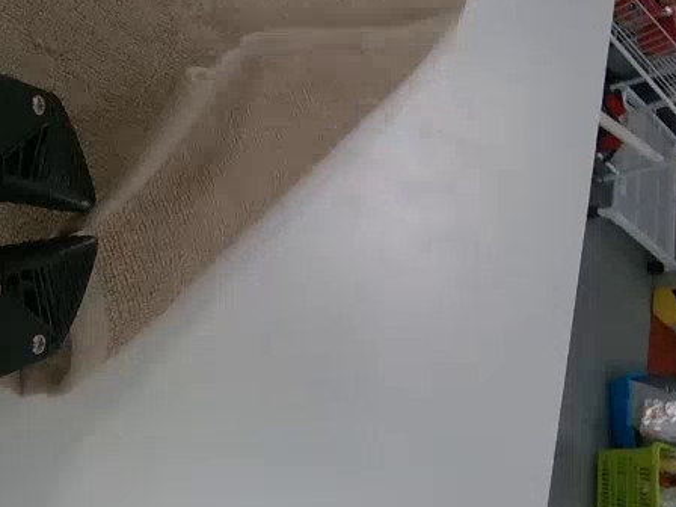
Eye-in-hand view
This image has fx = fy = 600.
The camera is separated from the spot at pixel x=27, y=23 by 0.240 m.
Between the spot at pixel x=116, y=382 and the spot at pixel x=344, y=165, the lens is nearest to the spot at pixel x=116, y=382.
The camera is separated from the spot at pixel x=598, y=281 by 1.989 m.
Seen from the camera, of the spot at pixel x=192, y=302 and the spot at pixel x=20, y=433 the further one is the spot at pixel x=192, y=302.
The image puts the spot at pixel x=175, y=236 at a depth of 0.262 m.
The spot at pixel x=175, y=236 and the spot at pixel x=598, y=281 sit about 1.955 m from each other.
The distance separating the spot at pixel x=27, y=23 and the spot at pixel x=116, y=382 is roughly 0.158 m.
